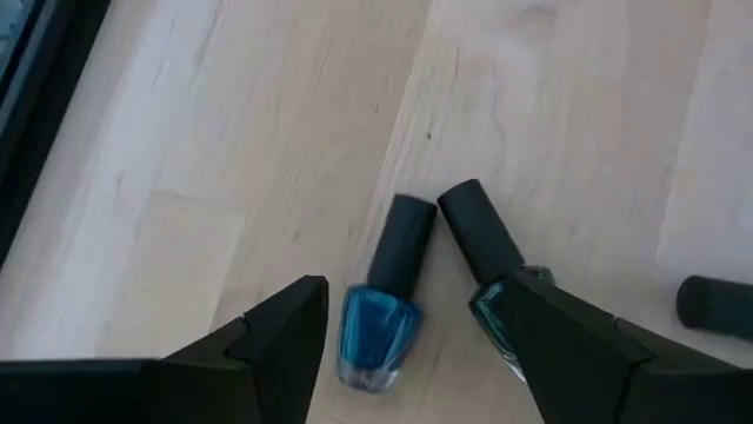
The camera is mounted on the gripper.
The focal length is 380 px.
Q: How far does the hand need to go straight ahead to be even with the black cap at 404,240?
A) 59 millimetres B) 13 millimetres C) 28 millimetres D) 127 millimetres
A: B
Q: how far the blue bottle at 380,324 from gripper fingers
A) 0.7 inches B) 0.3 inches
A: A
